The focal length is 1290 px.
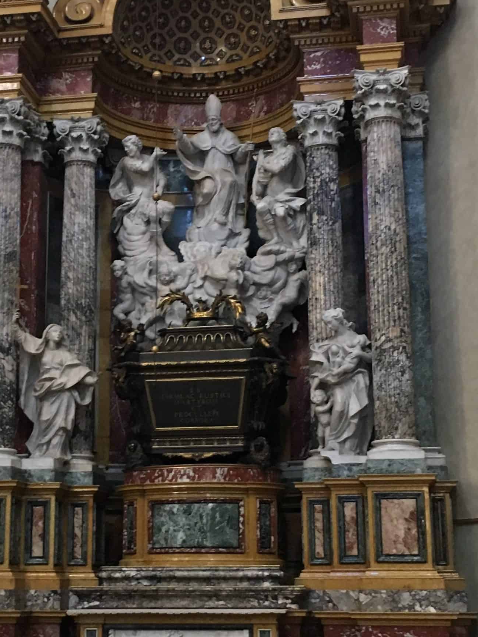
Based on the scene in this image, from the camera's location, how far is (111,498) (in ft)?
39.8

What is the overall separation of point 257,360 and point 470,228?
2318mm

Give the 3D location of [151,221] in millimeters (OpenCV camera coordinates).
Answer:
(-870, -961, 12761)

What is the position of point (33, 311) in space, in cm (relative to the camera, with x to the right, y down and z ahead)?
(-195, -6, 1218)

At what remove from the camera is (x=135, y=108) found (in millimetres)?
13481

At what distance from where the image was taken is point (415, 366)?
38.2 ft

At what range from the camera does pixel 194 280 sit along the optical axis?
12.3m

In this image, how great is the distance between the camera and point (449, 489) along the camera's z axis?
1099 centimetres

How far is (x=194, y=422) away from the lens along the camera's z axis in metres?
11.7

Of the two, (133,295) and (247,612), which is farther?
(133,295)

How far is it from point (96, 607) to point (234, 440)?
76.0 inches

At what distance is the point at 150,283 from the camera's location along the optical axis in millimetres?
12508

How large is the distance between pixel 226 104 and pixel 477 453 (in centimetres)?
460

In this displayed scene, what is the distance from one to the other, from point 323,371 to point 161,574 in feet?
7.43

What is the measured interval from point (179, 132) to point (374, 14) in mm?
2227

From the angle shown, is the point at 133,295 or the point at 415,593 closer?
the point at 415,593

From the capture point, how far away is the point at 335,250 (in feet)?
39.4

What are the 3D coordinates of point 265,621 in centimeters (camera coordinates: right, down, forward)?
(21, 247, 1055)

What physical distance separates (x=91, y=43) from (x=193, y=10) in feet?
4.54

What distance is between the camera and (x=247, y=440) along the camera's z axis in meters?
11.7
